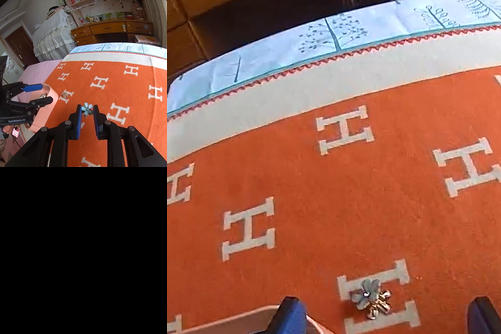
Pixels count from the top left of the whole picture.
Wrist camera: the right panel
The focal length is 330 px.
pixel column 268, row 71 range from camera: 376 millimetres.
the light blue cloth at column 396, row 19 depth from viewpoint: 390 millimetres.
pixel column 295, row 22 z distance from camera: 1115 millimetres.
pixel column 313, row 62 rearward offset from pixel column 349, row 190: 116 millimetres.
